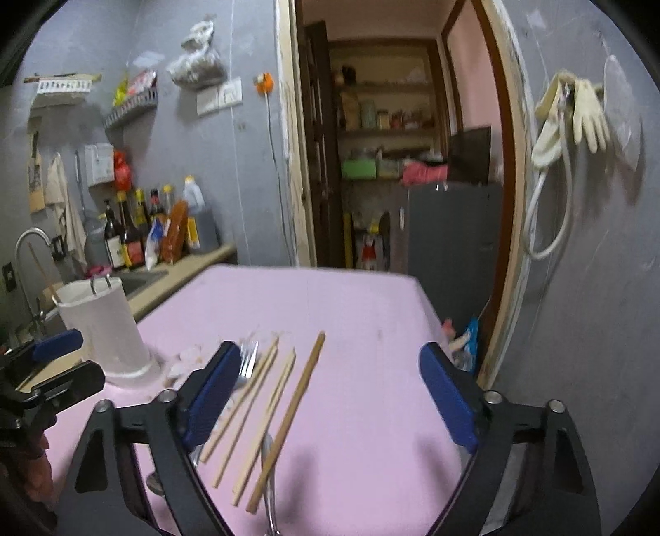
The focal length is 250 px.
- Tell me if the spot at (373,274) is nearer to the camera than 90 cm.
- Yes
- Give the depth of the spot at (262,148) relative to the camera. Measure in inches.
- 26.1 in
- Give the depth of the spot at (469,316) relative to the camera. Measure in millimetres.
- 1136 mm
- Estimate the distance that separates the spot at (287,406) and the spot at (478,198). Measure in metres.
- 1.106 m
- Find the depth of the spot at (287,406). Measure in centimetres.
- 22.1 cm
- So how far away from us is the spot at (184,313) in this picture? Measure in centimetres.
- 39.7 cm
